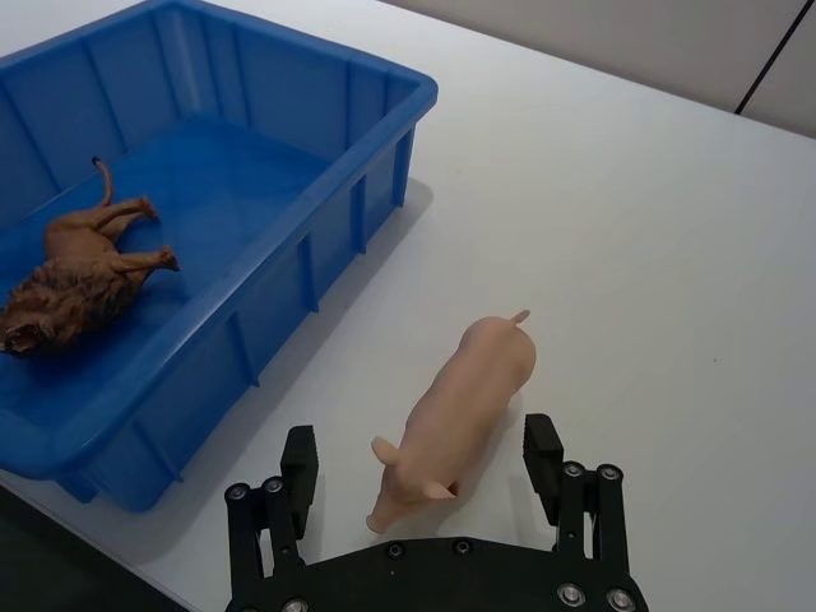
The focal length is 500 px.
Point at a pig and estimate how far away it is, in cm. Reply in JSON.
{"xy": [459, 409], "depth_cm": 16.7}
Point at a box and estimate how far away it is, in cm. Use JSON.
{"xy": [319, 242], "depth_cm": 22.0}
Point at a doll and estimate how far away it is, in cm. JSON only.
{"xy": [83, 274], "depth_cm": 21.3}
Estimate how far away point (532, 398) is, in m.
0.230
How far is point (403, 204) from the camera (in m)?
0.300
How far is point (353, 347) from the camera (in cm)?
23.7
